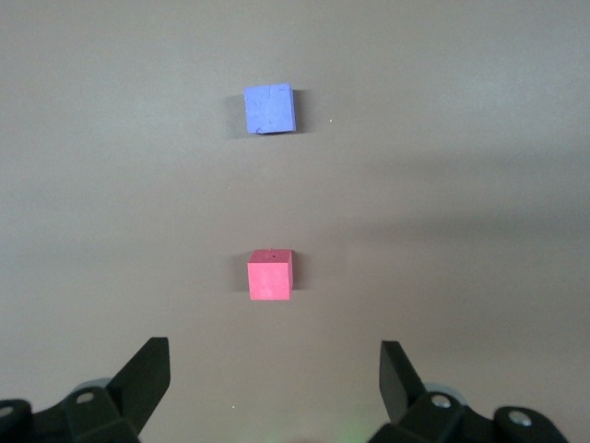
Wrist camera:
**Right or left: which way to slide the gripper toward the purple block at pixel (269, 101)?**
left

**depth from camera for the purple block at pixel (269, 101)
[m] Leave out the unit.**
0.464

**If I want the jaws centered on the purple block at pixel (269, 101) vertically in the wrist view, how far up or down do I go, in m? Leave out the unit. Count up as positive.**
0.196

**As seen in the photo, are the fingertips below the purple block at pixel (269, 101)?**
yes

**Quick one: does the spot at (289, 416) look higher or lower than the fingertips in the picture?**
lower

